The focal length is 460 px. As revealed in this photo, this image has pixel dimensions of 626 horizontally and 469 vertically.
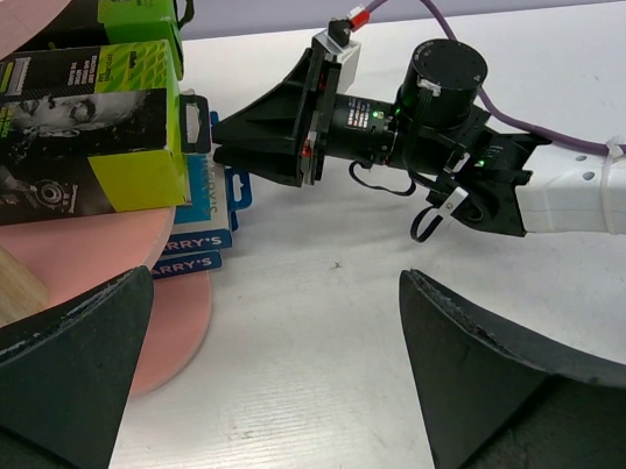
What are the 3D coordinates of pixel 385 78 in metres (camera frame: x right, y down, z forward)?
(0.102, -0.222, 0.651)

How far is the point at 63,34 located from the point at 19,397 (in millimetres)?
299

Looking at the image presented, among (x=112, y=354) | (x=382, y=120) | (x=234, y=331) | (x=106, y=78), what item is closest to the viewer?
(x=112, y=354)

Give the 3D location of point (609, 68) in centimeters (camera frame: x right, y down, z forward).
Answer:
(43.7, -24.6, 68.4)

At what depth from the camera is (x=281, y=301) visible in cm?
46.9

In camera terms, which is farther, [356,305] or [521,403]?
[356,305]

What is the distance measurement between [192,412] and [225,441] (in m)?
0.04

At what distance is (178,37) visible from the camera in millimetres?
330

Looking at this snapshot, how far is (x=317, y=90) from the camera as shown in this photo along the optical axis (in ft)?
1.28

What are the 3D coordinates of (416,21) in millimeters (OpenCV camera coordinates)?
(165, -339, 724)

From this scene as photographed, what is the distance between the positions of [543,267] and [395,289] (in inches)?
6.55

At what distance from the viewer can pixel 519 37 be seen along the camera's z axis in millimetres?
714

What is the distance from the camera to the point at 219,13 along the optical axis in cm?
65.8

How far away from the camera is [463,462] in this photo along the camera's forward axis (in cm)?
9.8

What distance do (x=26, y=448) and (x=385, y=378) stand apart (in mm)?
388

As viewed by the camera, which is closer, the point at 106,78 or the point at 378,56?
the point at 106,78

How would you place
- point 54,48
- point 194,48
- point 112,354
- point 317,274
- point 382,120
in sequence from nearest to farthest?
point 112,354
point 54,48
point 382,120
point 317,274
point 194,48

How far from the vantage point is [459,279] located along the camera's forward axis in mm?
492

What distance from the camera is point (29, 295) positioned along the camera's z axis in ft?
0.77

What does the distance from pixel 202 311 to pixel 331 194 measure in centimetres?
20.6

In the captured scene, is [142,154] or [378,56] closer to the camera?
[142,154]

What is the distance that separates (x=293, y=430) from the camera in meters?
0.41

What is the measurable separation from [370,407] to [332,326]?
8.3cm
